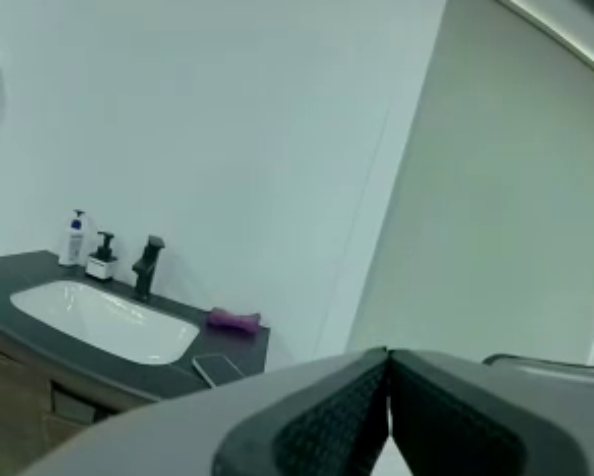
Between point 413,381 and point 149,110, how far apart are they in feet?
3.718

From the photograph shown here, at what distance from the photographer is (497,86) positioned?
1129 millimetres

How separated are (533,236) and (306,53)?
1.319m

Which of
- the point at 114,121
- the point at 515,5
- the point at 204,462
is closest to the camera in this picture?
the point at 204,462

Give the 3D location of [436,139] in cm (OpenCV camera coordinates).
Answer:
(57.0, -41.3, 114.6)

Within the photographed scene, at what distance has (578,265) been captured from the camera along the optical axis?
122.1 centimetres

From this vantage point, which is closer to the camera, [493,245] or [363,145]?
[363,145]

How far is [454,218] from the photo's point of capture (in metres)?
1.178

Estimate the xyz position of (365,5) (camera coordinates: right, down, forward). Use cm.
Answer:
(21.2, -88.3, 95.4)

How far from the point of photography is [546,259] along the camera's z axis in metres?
1.210

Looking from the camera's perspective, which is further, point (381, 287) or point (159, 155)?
point (381, 287)

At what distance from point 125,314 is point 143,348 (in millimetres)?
191

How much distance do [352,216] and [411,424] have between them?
0.944 metres

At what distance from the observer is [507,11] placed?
3.587 feet

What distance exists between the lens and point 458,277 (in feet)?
3.950

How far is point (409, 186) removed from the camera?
3.808ft

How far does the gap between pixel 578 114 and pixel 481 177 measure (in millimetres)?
842

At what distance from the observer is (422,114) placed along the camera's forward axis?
1.135 meters

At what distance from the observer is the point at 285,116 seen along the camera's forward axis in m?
0.982

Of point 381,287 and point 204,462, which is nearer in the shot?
point 204,462

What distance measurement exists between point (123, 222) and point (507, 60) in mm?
1788

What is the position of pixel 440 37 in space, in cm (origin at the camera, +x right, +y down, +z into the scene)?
(60.8, -91.4, 110.5)

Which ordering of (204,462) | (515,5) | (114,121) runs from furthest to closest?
(515,5) > (114,121) > (204,462)
